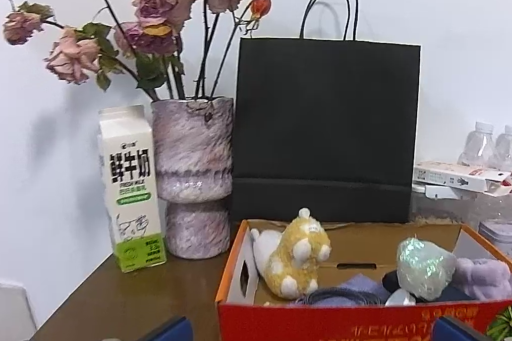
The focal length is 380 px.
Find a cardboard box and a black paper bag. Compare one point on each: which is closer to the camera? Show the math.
Cardboard box: pixel (260, 330), depth ≈ 31.8 cm
Black paper bag: pixel (324, 122), depth ≈ 50.0 cm
Depths: 31.8 < 50.0
Answer: cardboard box
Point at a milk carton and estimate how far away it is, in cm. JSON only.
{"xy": [125, 138], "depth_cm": 45.2}
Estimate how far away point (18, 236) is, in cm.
65.4
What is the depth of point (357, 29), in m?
0.56
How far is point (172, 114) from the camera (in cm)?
47.2
